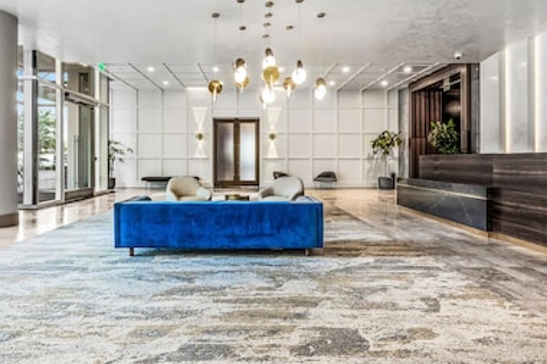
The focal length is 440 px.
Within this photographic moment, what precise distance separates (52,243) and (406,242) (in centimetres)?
480

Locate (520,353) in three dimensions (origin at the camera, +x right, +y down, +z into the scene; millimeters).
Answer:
(1455, 1011, 2758)

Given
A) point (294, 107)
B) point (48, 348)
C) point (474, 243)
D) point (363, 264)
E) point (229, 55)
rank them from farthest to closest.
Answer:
point (294, 107), point (229, 55), point (474, 243), point (363, 264), point (48, 348)

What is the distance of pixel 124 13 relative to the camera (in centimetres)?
687

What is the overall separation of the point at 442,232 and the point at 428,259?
7.11 feet

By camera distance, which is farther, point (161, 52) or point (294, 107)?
point (294, 107)

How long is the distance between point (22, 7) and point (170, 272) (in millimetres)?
5162

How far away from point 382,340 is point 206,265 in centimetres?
228

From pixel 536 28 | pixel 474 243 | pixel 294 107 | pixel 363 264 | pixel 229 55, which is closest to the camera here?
pixel 363 264

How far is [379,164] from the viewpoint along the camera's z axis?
15750mm

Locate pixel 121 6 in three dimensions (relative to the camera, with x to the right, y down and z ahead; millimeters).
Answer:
(-2394, -2760, 6539)

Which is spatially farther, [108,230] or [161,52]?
[161,52]

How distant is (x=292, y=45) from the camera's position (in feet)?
29.2

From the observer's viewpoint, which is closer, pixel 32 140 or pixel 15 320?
pixel 15 320

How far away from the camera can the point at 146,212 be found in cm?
502

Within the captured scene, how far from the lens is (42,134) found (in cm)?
1004

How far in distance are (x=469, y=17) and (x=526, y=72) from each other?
2.51 m

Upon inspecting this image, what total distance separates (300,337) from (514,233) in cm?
449

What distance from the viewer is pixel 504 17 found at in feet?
24.5

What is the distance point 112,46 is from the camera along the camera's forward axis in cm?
891

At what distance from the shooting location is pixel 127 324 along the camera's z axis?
119 inches

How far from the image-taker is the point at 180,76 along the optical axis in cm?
1244

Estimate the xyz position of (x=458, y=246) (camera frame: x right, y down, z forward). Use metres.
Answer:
(2.42, 0.84, 6.00)
